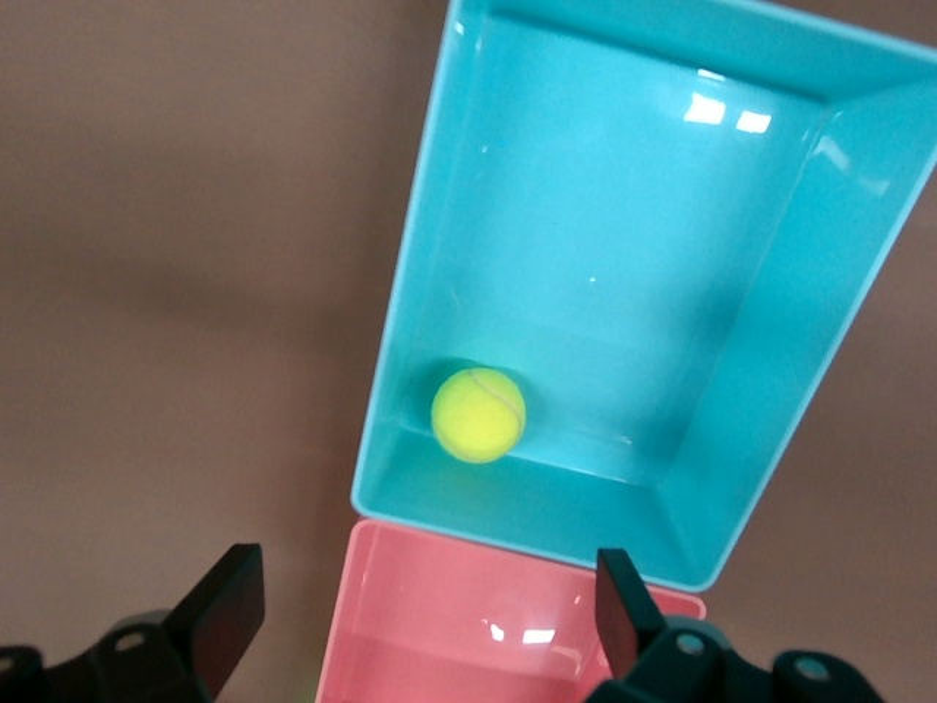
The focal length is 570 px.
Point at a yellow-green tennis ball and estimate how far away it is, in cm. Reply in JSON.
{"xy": [479, 413], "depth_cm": 38.7}
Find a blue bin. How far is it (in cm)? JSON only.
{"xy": [665, 189], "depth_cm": 38.6}
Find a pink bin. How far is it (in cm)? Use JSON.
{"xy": [444, 618], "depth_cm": 52.3}
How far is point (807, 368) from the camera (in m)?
0.325
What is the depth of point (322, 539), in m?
0.501
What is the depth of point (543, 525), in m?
0.397
